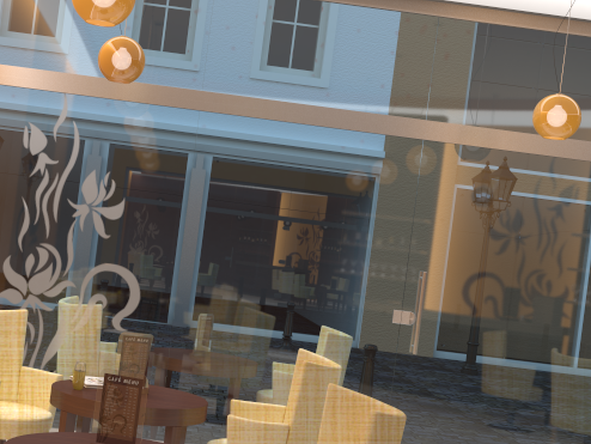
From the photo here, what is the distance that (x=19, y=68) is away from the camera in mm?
7484

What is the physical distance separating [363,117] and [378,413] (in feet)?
13.4

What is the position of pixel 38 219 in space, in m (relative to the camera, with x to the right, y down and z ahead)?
(-1.84, -0.02, 7.49)

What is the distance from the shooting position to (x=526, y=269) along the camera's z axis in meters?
7.90

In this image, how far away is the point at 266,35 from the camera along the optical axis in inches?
303

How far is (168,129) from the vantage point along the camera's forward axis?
7611 mm

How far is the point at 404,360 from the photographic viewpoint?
25.5 feet

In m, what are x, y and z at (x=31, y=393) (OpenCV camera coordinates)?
(-1.58, 1.03, 6.24)

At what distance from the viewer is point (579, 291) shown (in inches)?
313

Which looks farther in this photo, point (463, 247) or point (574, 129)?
point (463, 247)

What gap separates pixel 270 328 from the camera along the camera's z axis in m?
7.67

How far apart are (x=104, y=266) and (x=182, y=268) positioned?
0.56 m

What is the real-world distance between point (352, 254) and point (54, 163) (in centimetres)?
225

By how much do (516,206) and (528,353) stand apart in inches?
42.5

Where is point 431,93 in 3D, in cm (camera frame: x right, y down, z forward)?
(98, -93, 784)

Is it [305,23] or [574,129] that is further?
[305,23]

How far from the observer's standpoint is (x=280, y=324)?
25.2 ft

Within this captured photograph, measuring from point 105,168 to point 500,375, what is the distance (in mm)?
3241

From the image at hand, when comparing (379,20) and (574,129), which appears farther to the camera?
(379,20)

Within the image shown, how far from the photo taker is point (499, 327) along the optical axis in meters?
7.87

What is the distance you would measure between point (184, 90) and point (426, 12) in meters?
1.84
